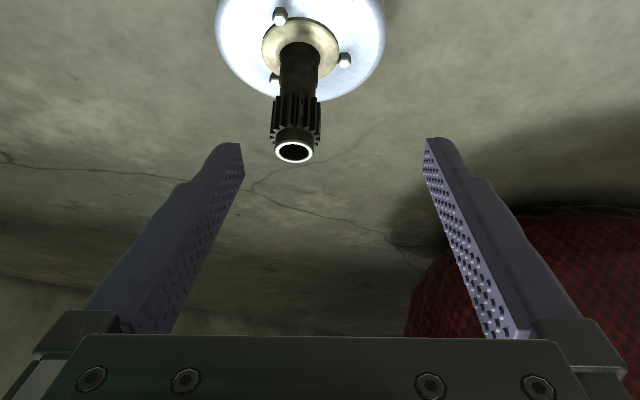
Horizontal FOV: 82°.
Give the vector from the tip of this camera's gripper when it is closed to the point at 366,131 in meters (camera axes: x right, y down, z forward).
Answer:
(0.043, -0.052, 0.216)

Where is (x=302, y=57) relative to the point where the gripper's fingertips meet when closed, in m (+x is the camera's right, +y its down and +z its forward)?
(-0.016, -0.068, 0.059)

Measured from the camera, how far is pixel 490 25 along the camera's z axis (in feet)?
0.880

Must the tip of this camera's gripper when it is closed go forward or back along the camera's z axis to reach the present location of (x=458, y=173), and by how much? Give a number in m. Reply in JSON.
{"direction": "back", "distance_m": 0.038}

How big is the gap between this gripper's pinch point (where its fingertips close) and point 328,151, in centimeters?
25.3

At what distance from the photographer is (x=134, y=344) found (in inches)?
2.49

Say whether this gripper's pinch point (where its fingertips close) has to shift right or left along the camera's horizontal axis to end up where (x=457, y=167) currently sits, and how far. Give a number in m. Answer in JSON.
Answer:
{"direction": "right", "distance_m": 0.044}

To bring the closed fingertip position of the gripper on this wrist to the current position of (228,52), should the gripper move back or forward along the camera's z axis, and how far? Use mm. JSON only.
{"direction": "forward", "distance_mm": 83}

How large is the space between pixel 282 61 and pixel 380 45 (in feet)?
0.216

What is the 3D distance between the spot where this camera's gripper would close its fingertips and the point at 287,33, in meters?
0.106

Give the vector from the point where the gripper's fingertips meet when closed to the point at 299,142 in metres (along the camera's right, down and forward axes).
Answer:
(-0.016, -0.012, 0.033)

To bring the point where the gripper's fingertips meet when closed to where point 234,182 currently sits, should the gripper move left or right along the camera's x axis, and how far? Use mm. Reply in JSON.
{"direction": "left", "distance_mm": 41}

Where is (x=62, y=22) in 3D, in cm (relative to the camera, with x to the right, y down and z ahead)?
(-19.0, -13.1, 27.4)

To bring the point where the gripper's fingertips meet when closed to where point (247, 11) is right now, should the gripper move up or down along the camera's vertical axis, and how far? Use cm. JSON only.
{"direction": "up", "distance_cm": 9.4}

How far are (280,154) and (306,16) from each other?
86 mm

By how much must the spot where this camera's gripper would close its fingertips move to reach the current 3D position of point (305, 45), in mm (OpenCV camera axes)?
(-14, -77, 63)

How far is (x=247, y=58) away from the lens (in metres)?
0.254

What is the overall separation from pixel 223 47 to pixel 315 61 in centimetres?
6.5

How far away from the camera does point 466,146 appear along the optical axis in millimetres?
403

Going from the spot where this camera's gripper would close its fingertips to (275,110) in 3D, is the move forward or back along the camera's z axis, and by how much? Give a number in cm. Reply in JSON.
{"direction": "forward", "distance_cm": 4.4}
